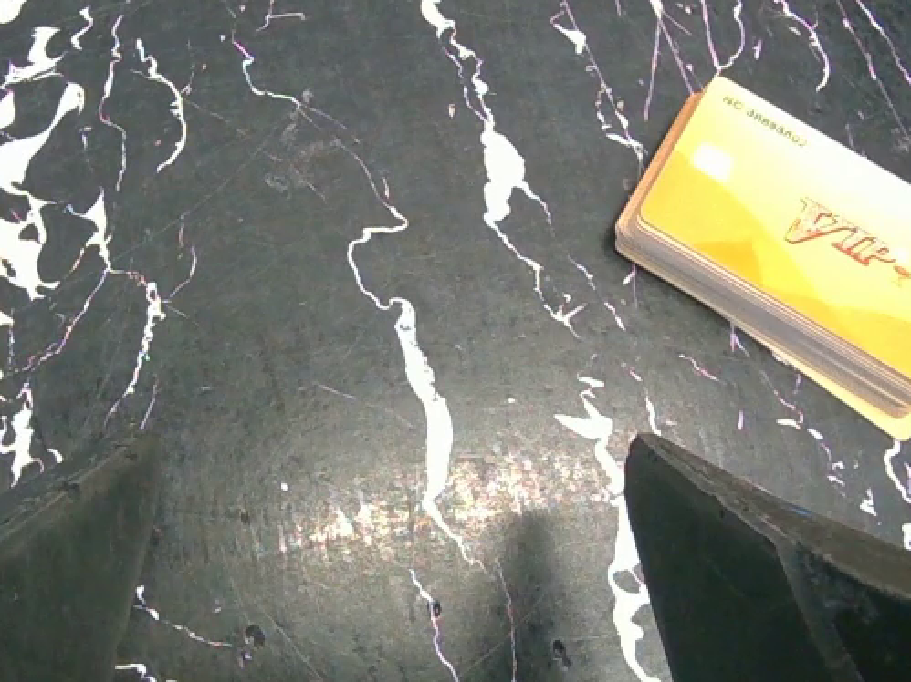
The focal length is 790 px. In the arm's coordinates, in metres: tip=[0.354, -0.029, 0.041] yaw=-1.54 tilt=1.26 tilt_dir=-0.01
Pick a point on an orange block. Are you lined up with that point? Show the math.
Orange block: pixel (811, 250)
Going straight down, the gripper lands at: (373, 483)
Offset right in the picture: about 0.106 m
Offset up in the picture: about 0.058 m
Picture right, in the arm's axes = (cos(yaw), sin(yaw)) = (cos(-1.54), sin(-1.54)) = (0.031, -1.000)
Picture up, in the arm's axes = (-sin(yaw), cos(yaw)) = (1.000, 0.031)
Move = offset right * picture right + offset up * picture up = 0.106 * (0.031, -1.000) + 0.058 * (1.000, 0.031) = (0.061, -0.104) m
New position = tip + move = (0.354, -0.029) + (0.061, -0.104) = (0.415, -0.133) m
Distance to move = sqrt(0.061^2 + (-0.104)^2) = 0.121 m
Lined up (within 0.02 m)? 0.121 >= 0.02, so no
